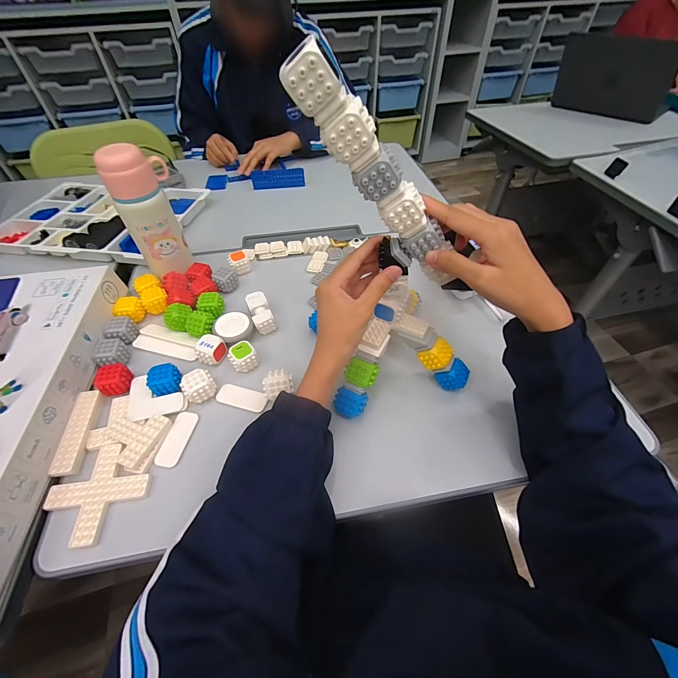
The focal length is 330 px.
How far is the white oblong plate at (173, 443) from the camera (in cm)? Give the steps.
Opposite edges: (190, 412), (162, 467)
True size ≈ 7.4 cm
Size in pixels = √((190 - 162)² + (467 - 412)²) = 62 px
Distance from the camera = focal length × true size / size in pixels = 330 × 7.4 / 62 = 39.4 cm
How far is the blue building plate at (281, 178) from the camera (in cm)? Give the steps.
Opposite edges: (251, 180), (304, 176)
True size ≈ 13.3 cm
Size in pixels = √((304 - 251)² + (180 - 176)²) = 53 px
Distance from the camera = focal length × true size / size in pixels = 330 × 13.3 / 53 = 82.8 cm
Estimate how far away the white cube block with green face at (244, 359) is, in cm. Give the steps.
Opposite edges: (236, 343), (251, 371)
True size ≈ 4.4 cm
Size in pixels = √((251 - 236)² + (371 - 343)²) = 32 px
Distance from the camera = focal length × true size / size in pixels = 330 × 4.4 / 32 = 45.4 cm
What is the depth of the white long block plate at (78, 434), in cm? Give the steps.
Opposite edges: (95, 390), (61, 477)
True size ≈ 11.0 cm
Size in pixels = √((95 - 61)² + (477 - 390)²) = 93 px
Distance from the camera = focal length × true size / size in pixels = 330 × 11.0 / 93 = 39.0 cm
